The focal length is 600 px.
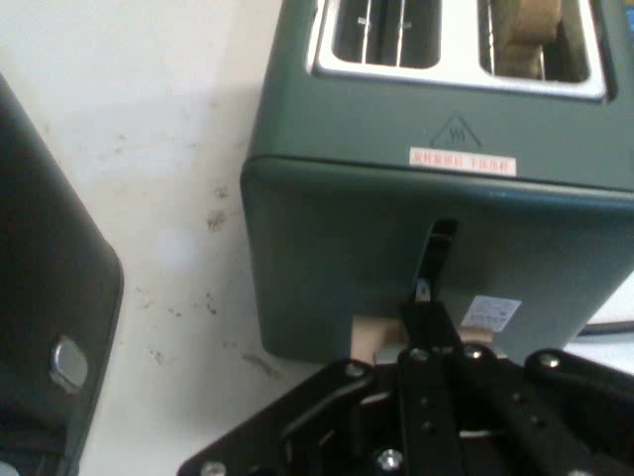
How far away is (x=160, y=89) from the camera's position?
0.402m

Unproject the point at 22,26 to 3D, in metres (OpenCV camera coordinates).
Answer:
(-0.212, -0.151, 0.434)

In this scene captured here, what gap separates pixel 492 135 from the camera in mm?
178

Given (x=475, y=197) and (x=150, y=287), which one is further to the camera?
(x=150, y=287)

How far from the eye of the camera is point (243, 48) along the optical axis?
426 millimetres

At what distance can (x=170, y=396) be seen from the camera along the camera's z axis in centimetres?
29.0

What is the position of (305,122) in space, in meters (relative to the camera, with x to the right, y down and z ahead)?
(-0.004, -0.034, 0.180)

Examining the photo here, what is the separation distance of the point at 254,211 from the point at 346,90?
4.7 centimetres

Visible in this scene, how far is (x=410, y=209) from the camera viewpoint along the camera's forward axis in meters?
0.175

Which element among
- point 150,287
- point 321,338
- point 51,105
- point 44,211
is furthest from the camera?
point 51,105

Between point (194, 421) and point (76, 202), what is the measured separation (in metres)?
0.115

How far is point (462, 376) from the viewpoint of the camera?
0.435 ft

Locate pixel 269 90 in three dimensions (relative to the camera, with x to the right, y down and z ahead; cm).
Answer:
(-1.5, -4.6, 19.0)

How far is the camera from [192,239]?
13.32 inches

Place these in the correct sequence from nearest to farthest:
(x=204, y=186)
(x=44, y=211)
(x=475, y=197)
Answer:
(x=475, y=197)
(x=44, y=211)
(x=204, y=186)

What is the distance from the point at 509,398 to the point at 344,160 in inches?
3.27

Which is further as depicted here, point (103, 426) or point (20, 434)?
point (103, 426)

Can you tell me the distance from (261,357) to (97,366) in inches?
3.02

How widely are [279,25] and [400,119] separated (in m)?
0.061

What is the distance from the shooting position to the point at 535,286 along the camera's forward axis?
0.201 meters

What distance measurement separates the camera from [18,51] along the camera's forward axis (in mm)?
420

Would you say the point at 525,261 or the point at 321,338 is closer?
the point at 525,261

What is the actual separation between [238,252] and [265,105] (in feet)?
0.519
